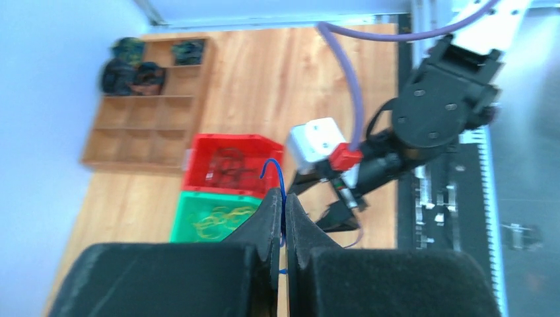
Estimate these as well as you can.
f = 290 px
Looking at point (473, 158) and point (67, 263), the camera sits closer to point (473, 158).
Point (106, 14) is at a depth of 0.708 meters.
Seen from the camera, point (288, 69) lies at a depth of 0.687 meters.
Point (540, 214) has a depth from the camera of 0.487 meters.
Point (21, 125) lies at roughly 0.539 meters from the camera.
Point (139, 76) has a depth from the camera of 0.683 meters.
